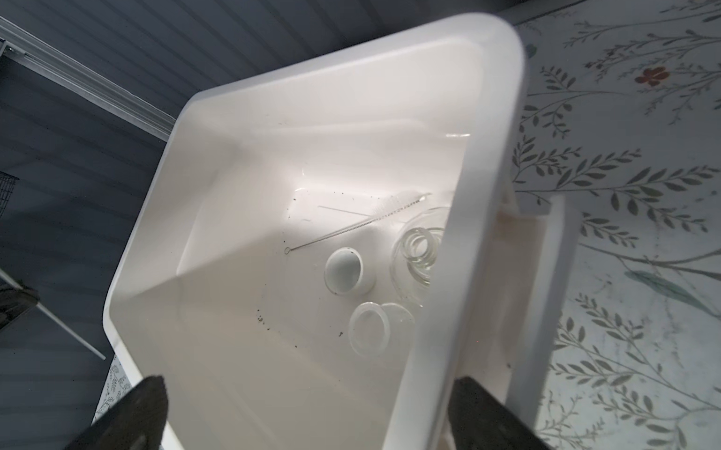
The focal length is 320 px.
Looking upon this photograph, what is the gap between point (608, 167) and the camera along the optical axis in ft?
0.833

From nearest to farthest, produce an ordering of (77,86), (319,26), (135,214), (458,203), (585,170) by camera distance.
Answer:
(458,203) → (585,170) → (319,26) → (77,86) → (135,214)

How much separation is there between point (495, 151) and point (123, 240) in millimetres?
809

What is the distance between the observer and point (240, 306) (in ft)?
1.221

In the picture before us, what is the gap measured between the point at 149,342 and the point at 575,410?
0.312 meters

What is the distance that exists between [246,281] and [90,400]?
1.922 ft

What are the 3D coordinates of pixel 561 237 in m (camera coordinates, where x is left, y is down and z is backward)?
(-0.059, 0.003, -0.107)

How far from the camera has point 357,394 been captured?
301 mm

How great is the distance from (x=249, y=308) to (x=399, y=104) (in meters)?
0.305

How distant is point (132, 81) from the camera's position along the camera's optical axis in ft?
1.934

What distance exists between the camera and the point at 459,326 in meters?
0.108

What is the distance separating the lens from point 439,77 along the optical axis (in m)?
0.164

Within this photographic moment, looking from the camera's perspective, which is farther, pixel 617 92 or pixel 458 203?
pixel 617 92

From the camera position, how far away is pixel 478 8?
365 mm

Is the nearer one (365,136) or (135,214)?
(365,136)

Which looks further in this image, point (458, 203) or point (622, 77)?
point (622, 77)

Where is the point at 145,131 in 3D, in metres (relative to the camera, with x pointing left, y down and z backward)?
(0.528, -0.216, -0.693)

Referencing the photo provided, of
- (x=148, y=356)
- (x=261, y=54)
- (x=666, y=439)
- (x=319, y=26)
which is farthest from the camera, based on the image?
(x=261, y=54)

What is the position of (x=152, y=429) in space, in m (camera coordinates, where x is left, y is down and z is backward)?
(0.055, 0.051, -0.077)

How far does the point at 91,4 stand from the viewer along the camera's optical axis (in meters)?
0.412

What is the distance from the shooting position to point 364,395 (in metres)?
0.297

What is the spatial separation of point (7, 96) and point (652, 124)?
0.905 meters

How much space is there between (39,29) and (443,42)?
0.746 meters
